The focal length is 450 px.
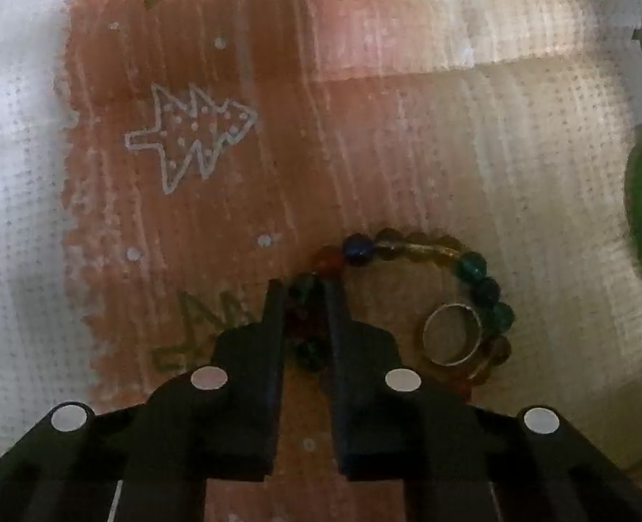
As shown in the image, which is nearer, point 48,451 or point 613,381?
point 48,451

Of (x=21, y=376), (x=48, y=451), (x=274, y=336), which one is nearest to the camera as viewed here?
(x=48, y=451)

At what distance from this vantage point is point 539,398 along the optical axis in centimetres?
12.9

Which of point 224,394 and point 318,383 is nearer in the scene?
point 224,394

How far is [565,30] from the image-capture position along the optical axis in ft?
0.45

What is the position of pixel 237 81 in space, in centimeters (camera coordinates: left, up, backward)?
(2.6, 5.5, -13.0)

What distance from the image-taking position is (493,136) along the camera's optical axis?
0.14 meters

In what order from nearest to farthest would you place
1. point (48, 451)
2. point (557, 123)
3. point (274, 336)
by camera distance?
point (48, 451)
point (274, 336)
point (557, 123)

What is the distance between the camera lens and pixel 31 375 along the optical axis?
0.382 feet

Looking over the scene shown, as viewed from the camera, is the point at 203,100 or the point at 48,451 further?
the point at 203,100

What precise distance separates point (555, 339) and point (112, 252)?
0.14 metres

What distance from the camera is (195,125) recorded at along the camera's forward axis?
128mm

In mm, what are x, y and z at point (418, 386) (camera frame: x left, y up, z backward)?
(-18, -23, -79)

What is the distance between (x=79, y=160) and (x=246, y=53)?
0.06 metres

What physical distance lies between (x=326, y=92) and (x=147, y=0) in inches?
2.85

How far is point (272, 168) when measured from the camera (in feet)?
0.42

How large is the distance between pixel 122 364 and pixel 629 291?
167 mm

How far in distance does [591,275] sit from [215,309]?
12.1cm

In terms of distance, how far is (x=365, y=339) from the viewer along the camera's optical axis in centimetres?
9.5

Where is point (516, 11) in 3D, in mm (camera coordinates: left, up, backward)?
(-74, 89, -137)

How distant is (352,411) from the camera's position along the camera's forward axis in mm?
76

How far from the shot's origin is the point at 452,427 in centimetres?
6.8
